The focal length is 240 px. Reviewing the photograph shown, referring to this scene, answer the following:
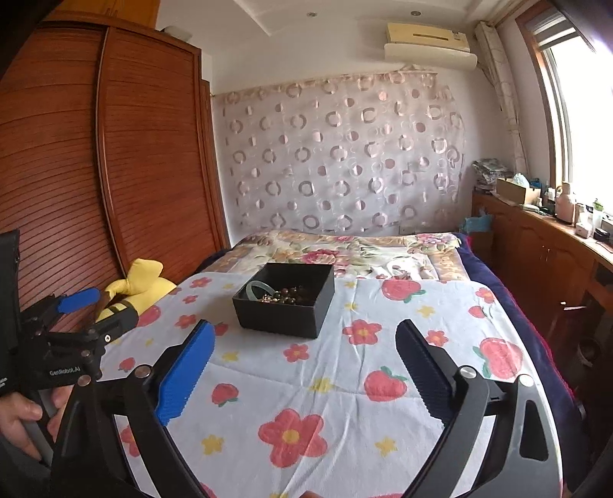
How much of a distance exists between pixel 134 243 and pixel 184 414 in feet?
2.888

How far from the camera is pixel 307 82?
5.632 ft

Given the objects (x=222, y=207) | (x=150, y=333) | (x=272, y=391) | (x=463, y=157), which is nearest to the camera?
(x=272, y=391)

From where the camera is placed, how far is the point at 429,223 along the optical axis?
6.417ft

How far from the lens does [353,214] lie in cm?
213.1

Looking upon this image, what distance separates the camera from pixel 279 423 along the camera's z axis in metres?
0.200

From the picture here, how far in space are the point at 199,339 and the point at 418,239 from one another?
4.654ft

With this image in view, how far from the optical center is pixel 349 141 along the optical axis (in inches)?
73.69

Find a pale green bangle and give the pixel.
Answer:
(258, 288)

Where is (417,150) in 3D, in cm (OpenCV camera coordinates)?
(97.7, -94.6, 174.5)

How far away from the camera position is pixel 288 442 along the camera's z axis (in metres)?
0.178

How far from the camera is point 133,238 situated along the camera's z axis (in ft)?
2.644

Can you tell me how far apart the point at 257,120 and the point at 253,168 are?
1.597ft

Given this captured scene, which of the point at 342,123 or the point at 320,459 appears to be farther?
the point at 342,123

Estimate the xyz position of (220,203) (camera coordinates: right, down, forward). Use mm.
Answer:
(-875, -560, 2273)

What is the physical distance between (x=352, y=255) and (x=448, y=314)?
36.99 inches

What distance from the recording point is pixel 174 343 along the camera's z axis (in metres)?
0.324

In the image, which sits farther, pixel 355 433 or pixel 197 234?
pixel 197 234
